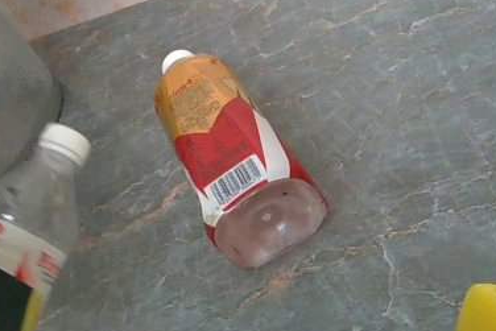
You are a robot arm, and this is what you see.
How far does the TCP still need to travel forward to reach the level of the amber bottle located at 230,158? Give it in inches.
Looks like 6.9 inches.

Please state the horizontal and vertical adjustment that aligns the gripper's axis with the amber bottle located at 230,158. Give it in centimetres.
The gripper should go 1.5 centimetres right and 7.3 centimetres down.

